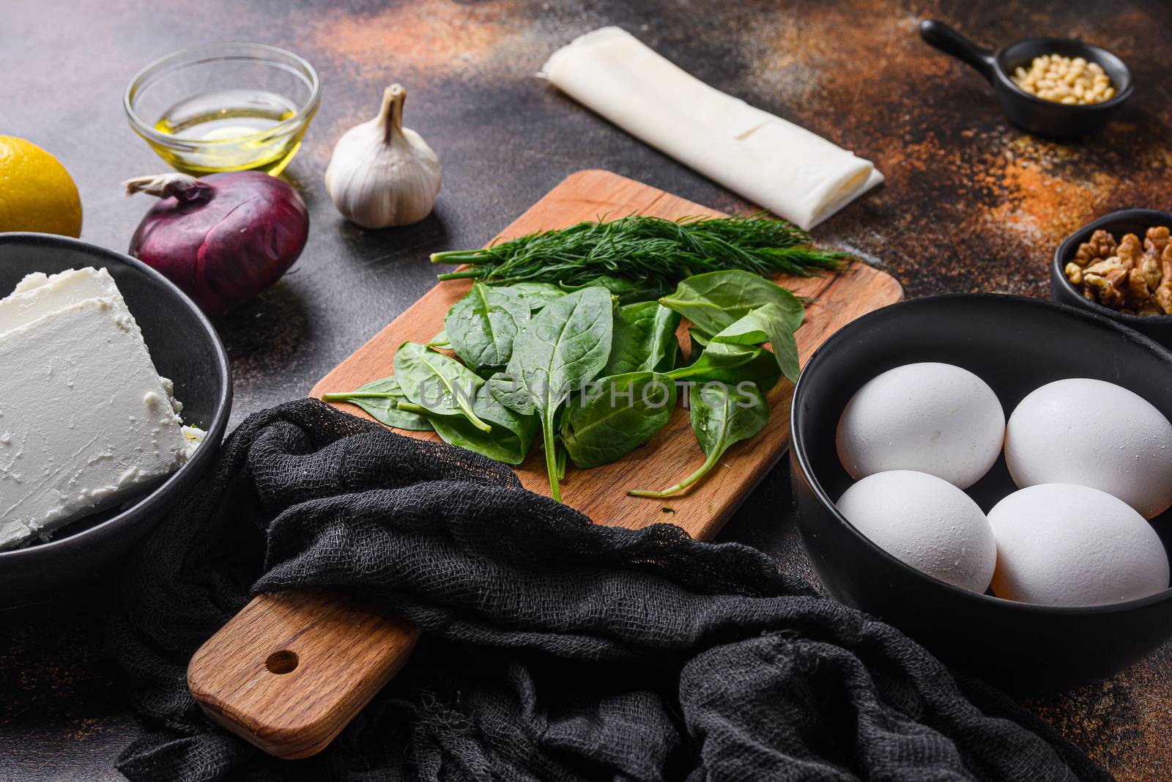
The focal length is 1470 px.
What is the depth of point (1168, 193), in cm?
73.7
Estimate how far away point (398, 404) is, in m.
0.57
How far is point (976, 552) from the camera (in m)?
0.49
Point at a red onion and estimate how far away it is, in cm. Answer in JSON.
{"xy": [220, 232], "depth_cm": 61.4}
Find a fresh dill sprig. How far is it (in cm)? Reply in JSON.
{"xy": [646, 252], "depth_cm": 62.5}
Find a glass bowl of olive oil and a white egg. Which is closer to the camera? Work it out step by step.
Glass bowl of olive oil: pixel (224, 107), depth ≈ 72.4 cm
White egg: pixel (923, 424), depth ≈ 51.8 cm
Comparison: 51.8 < 72.4
Answer: white egg
